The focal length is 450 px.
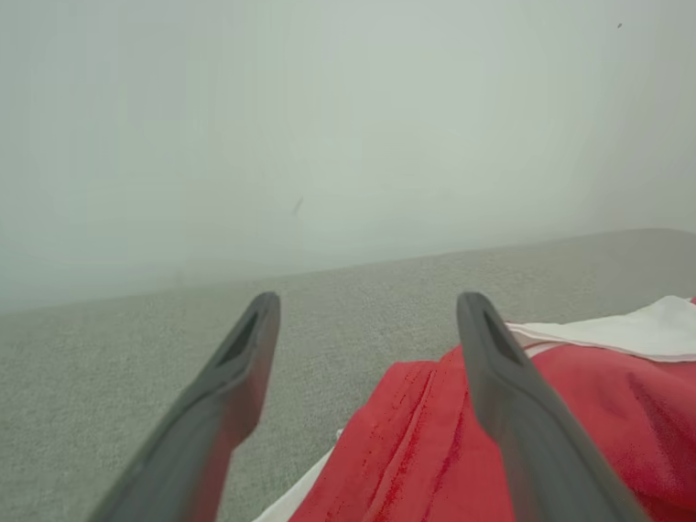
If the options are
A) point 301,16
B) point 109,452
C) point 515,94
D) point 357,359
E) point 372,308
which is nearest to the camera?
point 109,452

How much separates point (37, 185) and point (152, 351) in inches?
9.10

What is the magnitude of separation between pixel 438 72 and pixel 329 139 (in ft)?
0.444

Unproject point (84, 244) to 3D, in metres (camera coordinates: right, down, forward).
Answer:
(-0.246, -0.016, 0.419)

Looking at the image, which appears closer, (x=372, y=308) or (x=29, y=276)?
(x=372, y=308)

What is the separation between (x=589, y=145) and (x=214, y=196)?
0.493 m

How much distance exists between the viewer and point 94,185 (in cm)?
40.1

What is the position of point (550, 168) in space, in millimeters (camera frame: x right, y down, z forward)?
(273, -125, 591)

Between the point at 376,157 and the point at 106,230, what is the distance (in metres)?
0.281

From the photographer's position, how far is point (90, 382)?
22.6cm

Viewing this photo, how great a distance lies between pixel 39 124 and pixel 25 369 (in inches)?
8.99

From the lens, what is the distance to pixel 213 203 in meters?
0.451

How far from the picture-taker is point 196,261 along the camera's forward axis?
1.543 ft

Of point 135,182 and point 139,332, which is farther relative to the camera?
point 135,182

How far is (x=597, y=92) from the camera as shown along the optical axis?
1.833ft

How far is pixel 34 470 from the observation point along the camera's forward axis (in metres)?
0.177

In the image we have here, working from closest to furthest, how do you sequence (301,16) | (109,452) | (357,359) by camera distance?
(109,452) < (357,359) < (301,16)

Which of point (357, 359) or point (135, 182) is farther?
point (135, 182)

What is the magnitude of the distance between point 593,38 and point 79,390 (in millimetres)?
612

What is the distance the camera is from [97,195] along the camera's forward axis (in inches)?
15.98

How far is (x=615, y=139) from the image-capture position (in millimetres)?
609

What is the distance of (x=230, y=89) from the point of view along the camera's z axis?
0.408 meters

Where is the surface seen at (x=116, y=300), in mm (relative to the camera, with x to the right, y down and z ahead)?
(-158, 28, 304)
